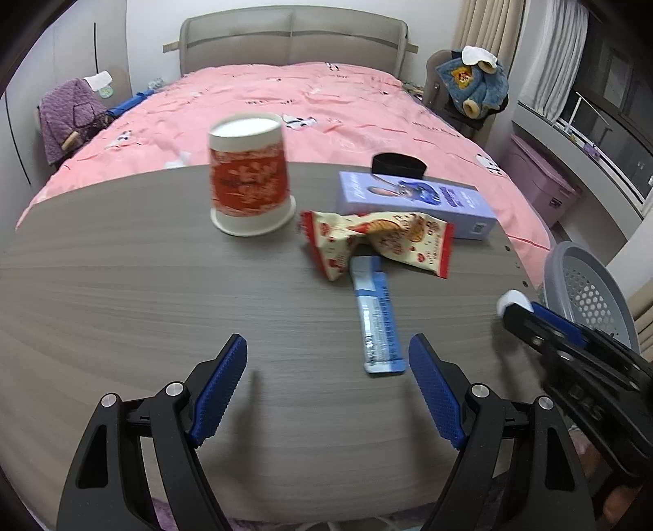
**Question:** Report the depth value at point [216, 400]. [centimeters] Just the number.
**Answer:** 7.8

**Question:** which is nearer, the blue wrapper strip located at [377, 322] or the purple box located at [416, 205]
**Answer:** blue wrapper strip

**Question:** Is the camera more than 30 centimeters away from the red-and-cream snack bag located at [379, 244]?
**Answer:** no

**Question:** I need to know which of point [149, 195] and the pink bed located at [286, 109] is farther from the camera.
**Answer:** pink bed located at [286, 109]

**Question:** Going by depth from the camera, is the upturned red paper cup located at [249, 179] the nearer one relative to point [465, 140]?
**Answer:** yes

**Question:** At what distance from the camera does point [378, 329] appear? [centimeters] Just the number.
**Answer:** 15.0

